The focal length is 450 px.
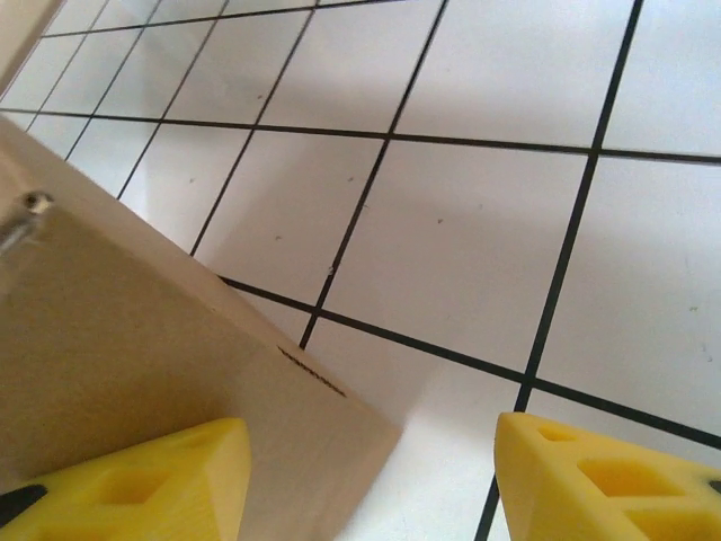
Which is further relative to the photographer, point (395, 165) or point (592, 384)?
point (395, 165)

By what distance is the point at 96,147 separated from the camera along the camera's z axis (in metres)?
0.363

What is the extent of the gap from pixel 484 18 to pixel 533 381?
0.192 m

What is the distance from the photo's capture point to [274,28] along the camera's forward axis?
12.51 inches

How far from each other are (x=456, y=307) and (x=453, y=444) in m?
0.054

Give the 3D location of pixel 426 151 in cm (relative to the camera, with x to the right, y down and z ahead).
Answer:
(3.3, -6.2, 22.2)

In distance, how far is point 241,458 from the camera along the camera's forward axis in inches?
3.54

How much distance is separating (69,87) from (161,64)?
133 mm

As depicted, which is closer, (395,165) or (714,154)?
(714,154)

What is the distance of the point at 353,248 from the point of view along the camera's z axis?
0.219 metres

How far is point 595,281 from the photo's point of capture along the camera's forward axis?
16.7 cm

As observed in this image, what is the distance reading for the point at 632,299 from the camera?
0.160 m

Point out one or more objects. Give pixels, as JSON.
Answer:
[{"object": "cardboard panel", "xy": [135, 338]}]

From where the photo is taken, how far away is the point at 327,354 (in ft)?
0.669

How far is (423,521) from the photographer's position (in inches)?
6.37

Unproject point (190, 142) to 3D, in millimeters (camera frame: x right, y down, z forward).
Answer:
(-118, -93, 309)

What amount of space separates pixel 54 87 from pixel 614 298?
0.530 meters

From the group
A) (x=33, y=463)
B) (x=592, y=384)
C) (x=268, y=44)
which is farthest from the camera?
(x=268, y=44)
